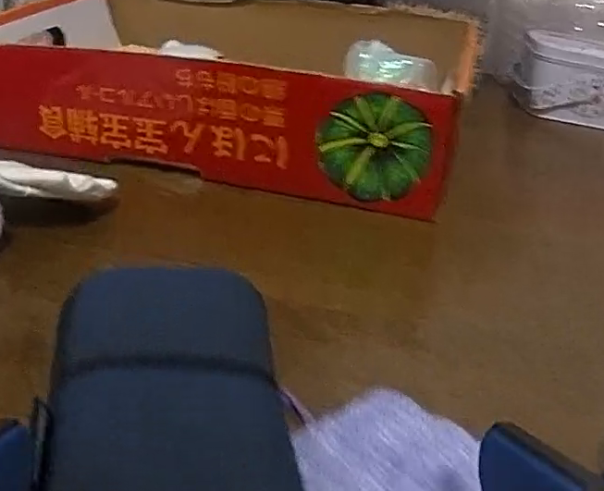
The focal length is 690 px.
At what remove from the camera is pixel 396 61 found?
434 mm

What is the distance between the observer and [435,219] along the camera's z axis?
1.179ft

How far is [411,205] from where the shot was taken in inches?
13.88

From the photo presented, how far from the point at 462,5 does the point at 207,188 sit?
0.312m

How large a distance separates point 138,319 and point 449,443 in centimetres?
10.4

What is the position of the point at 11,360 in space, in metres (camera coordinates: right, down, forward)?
(-0.107, 0.042, 0.237)

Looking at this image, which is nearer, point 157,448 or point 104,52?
point 157,448

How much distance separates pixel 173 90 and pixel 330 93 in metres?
0.085

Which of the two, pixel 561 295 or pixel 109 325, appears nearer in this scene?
pixel 109 325

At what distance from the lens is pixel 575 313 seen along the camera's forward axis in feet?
0.960

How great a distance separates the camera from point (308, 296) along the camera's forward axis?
0.948 ft

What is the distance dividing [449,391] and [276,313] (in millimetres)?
77

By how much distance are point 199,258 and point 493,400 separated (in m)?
0.144

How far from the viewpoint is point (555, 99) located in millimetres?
533

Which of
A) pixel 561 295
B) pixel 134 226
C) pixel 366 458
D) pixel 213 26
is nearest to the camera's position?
pixel 366 458

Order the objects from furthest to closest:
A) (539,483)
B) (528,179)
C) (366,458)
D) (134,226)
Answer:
(528,179) → (134,226) → (366,458) → (539,483)

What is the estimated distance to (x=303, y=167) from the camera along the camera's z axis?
0.359m

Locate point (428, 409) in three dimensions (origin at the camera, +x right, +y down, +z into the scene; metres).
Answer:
(0.045, 0.057, 0.234)

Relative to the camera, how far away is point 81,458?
0.531 feet

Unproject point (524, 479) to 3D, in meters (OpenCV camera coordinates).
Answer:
(0.040, 0.041, 0.112)

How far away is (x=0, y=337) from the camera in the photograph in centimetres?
24.7

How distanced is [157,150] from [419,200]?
14.6 centimetres

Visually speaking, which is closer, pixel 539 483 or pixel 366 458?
pixel 539 483
